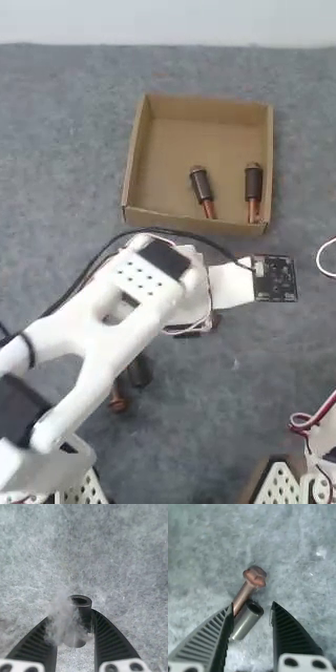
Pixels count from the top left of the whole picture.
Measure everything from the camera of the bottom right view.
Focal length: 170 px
**Question:** From the camera, how far is pixel [233, 533] (metres)? Digits only.
**Answer:** 0.123

**Question:** What's the camera's distance to the sleeve located at [246, 621] (metres)? Digits only.
**Answer:** 0.134

**Question:** Estimate the distance between the camera and the bolt located at [249, 584]. Answer in metres. Digits only.
**Answer:** 0.129

**Question:** How far is pixel [229, 515] from where the picture was taken (metres)? Digits only.
**Answer:** 0.119

**Question:** Find the depth of pixel [294, 535]. Answer in metres. Digits only.
**Answer:** 0.121

